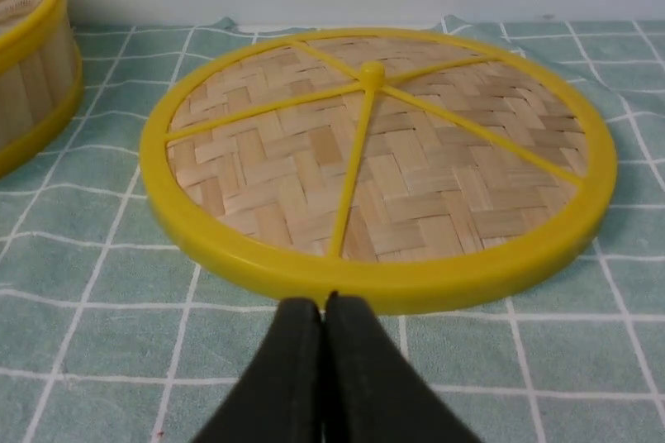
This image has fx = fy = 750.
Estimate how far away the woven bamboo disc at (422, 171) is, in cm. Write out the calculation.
Real size ≈ 24.0 cm
Edges: (144, 171), (615, 171)
Size in the image = 615 − 144 = 471 px
Distance = focal length × real size / size in the image = 750 × 24.0 / 471 = 38.2 cm
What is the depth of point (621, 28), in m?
0.566
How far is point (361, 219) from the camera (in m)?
0.347
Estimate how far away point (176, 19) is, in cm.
59.8
